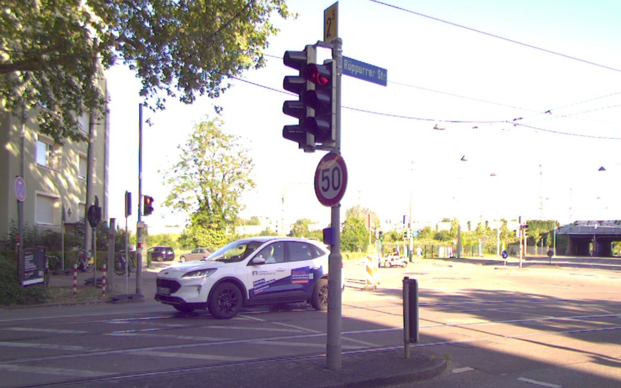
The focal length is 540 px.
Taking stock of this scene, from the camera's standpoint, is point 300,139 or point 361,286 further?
point 361,286

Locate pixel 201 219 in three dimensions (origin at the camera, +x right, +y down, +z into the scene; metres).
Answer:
(-12.11, 2.73, 60.12)

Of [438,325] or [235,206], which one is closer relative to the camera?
[438,325]

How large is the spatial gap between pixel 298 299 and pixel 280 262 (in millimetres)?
2319

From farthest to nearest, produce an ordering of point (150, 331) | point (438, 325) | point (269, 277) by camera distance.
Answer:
point (269, 277) > point (438, 325) > point (150, 331)

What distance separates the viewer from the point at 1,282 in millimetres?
13185

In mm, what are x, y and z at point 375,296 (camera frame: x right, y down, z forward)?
(1791, 2707, 14802)

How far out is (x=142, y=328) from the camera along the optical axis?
874 centimetres

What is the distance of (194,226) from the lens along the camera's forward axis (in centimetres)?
6002

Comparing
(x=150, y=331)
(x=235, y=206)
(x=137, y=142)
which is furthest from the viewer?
(x=235, y=206)

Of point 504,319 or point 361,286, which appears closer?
point 504,319

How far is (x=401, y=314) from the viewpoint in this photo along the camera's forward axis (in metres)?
6.55

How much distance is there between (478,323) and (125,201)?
32.6ft

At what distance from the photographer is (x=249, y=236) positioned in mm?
12856

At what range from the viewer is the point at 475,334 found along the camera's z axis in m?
8.75

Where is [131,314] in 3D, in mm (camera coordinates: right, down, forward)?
(-3489, 2260, 10415)

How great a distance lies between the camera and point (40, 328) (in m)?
8.72

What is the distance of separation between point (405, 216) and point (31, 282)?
36751 millimetres

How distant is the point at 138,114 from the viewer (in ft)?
55.2

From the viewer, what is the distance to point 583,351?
739cm

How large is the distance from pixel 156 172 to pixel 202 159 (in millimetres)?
5245

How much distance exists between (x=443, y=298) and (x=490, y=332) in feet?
18.2

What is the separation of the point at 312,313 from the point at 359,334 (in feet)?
8.85
